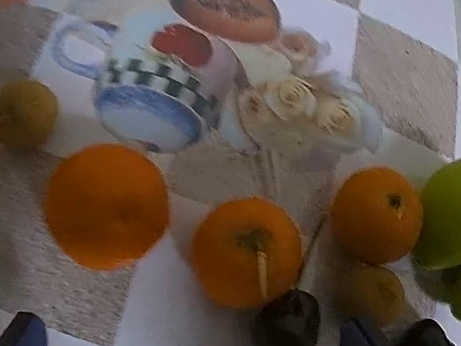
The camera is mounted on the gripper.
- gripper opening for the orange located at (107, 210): 3.8 centimeters
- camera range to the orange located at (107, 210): 12.2 centimeters
